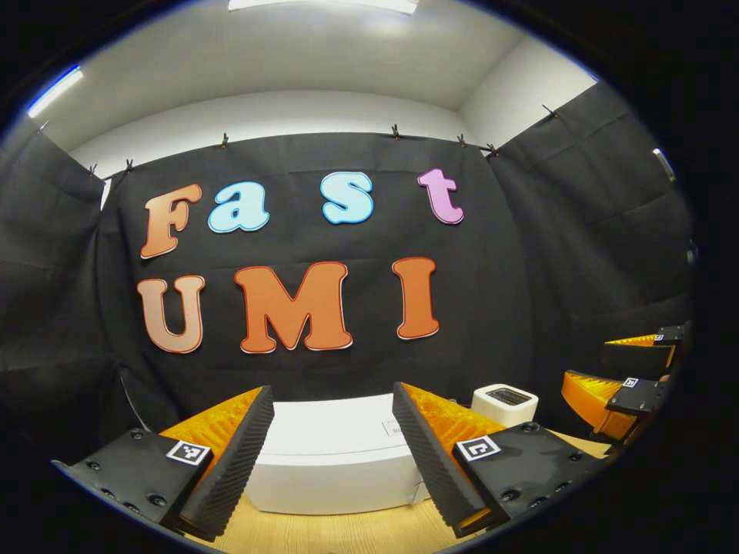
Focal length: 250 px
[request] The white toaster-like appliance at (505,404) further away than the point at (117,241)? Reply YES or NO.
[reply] NO
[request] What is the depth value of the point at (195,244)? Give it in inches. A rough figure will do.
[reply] Depth: 27 inches.
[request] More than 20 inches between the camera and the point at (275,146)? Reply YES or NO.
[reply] YES
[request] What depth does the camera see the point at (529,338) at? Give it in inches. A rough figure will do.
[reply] Looks like 36 inches.
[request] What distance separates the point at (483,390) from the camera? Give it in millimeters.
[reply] Approximately 584 millimeters.
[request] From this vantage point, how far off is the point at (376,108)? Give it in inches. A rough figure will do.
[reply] 44 inches.
